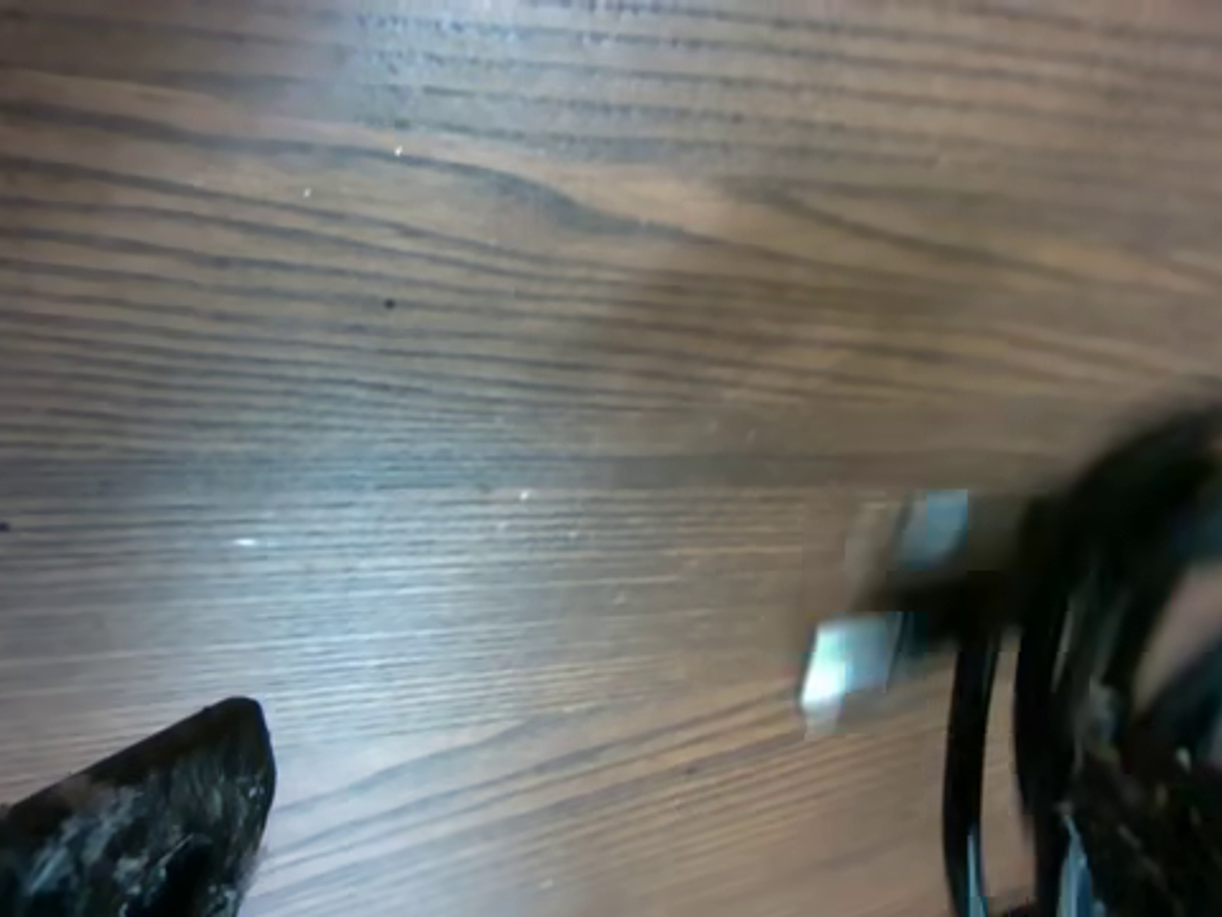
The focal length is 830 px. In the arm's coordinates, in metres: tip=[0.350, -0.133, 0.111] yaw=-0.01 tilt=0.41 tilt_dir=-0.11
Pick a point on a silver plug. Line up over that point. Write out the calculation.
Silver plug: pixel (879, 612)
Spot straight below the gripper: (476, 374)
Gap right in the image ≈ 0.128 m
Gap up in the image ≈ -0.110 m
Image right, in the arm's axes = (cos(yaw), sin(yaw)) = (cos(-0.01), sin(-0.01)) = (1.000, -0.010)
Image up, in the arm's axes = (-sin(yaw), cos(yaw)) = (0.010, 1.000)
Move = gap right × image right + gap up × image up = 0.128 × (1.000, -0.010) + (-0.110) × (0.010, 1.000) = (0.127, -0.111) m
New position = tip + move = (0.350, -0.133) + (0.127, -0.111) = (0.477, -0.244) m
Distance to move = √(0.127² + (-0.111)²) = 0.169 m
Already lined up (within 0.02 m)? 0.169 ≥ 0.02, so no
